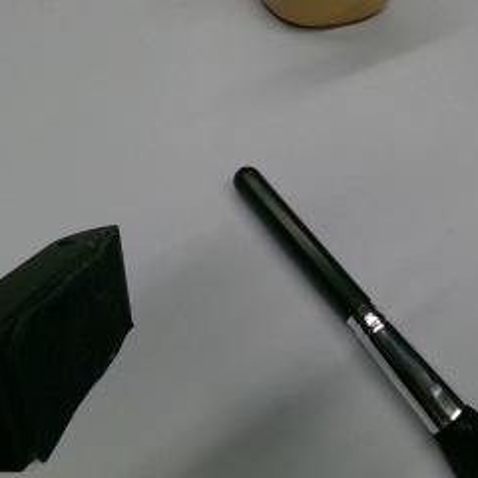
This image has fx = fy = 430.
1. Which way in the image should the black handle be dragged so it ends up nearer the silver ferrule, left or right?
right
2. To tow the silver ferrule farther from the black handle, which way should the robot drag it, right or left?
right
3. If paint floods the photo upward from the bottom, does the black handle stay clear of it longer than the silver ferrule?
yes
